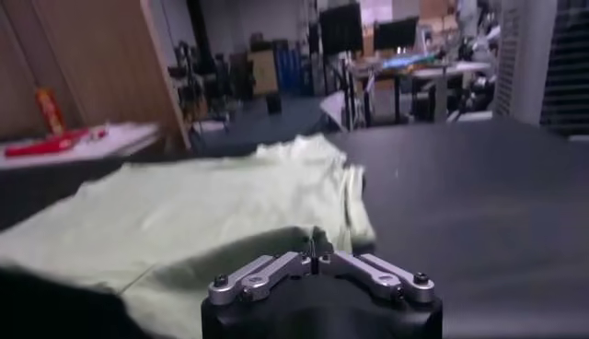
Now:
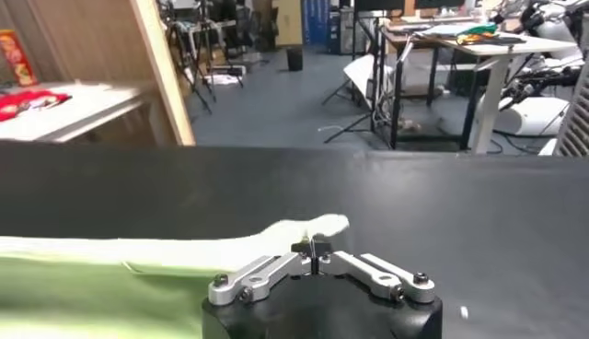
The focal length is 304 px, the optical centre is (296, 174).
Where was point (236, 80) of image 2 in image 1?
[222, 126]
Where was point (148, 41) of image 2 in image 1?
[169, 86]
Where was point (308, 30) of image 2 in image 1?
[282, 79]
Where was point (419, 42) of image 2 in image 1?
[379, 75]
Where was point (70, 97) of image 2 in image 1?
[107, 132]
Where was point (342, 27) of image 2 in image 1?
[314, 72]
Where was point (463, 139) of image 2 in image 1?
hidden
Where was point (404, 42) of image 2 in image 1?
[367, 76]
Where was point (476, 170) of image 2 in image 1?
[409, 131]
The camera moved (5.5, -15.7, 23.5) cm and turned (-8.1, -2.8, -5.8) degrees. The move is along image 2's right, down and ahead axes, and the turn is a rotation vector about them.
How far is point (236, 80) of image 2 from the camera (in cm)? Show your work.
Match in image 1: (222, 126)
Lens distortion: small
Corrected for the turn = (222, 126) rotated by (8.1, 2.8, 5.8) degrees = (243, 75)
Shift in x = 243 - 236 = 7 px, too small to triangulate
Estimated depth ≈ 458.7 cm
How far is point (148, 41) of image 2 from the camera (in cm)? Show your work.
Match in image 1: (169, 86)
Lens distortion: small
Corrected for the turn = (169, 86) rotated by (8.1, 2.8, 5.8) degrees = (192, 27)
Shift in x = 192 - 148 = 44 px
Pixels from centre = 192 - 296 = -104 px
Depth = (focal length × move right - pixels from centre × move ahead) / shift = (304 × 5.5 - (-104) × 23.5) / 44 = (1672 - (-2444)) / 44 = 4116 / 44 = 93.5 cm
